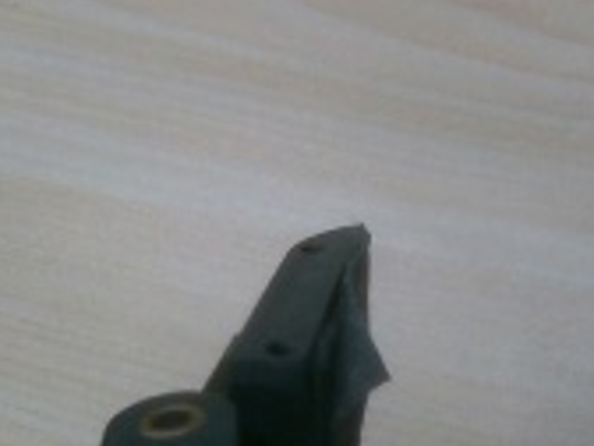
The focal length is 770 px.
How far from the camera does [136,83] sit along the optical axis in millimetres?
195

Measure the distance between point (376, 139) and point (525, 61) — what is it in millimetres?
37

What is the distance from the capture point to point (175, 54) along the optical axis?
195 millimetres

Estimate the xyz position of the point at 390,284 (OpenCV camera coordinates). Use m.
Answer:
(0.019, 0.012, 0.152)

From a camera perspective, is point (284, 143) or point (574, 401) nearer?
point (574, 401)

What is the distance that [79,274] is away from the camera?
0.178 m

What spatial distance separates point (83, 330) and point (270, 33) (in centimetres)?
7.9

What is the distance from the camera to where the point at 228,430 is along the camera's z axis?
6.9 centimetres

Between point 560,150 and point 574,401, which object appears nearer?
point 574,401

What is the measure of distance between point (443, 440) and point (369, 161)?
0.200 ft

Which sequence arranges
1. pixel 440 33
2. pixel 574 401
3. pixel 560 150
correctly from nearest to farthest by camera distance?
pixel 574 401, pixel 560 150, pixel 440 33

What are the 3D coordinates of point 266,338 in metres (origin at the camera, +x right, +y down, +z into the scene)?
(-0.003, 0.012, 0.079)

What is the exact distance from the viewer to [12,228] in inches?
7.43

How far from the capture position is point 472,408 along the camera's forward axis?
0.449 feet

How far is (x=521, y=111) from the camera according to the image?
15.8 centimetres

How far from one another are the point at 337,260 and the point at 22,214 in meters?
0.115

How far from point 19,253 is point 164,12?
68 millimetres

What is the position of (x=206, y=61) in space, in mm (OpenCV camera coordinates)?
(-20, -38, 191)

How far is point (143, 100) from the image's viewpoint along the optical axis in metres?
0.193

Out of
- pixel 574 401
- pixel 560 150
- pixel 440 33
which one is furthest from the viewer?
pixel 440 33

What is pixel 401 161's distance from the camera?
163 millimetres

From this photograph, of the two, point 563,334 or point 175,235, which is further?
point 175,235

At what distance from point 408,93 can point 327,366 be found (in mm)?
99
